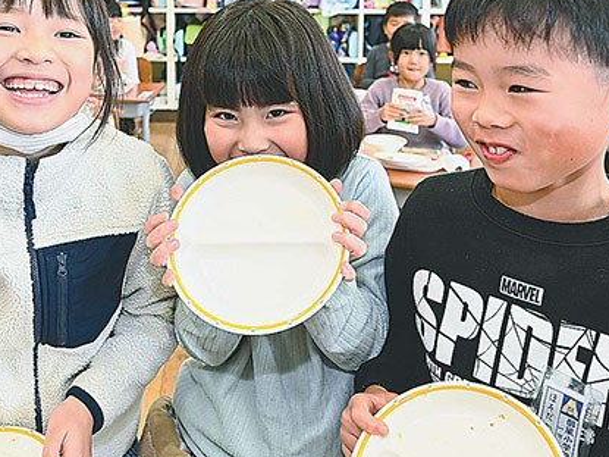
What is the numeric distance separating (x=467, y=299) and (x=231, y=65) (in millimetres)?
429

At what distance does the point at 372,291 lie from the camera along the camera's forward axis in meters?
1.29

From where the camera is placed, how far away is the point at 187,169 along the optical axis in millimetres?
1359

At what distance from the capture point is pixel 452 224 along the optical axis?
1.22 meters

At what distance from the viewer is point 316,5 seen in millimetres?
8328

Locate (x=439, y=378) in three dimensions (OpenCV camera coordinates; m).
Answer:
(0.17, 0.19, 1.23)

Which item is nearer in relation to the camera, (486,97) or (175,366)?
(486,97)

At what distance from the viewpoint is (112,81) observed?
135cm

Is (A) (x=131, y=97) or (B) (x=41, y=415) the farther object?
(A) (x=131, y=97)

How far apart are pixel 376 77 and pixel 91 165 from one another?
4.12 meters

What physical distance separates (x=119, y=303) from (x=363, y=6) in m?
7.24

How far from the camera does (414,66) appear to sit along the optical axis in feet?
14.1

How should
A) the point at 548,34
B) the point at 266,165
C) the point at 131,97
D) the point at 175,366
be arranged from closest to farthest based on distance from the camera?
the point at 548,34
the point at 266,165
the point at 175,366
the point at 131,97

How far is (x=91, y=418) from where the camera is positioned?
1.26 m

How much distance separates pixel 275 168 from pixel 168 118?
24.9ft

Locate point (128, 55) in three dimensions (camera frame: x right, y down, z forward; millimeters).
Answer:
(-1165, -1147, 6138)

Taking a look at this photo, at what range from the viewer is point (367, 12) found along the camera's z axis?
827 centimetres

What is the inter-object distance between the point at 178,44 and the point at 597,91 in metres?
7.68

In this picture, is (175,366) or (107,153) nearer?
(107,153)

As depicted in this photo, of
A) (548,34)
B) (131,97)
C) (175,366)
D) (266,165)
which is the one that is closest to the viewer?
(548,34)

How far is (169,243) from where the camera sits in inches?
46.7

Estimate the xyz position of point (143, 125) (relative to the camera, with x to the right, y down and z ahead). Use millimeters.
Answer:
(-1006, -641, 5783)

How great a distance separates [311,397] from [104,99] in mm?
521
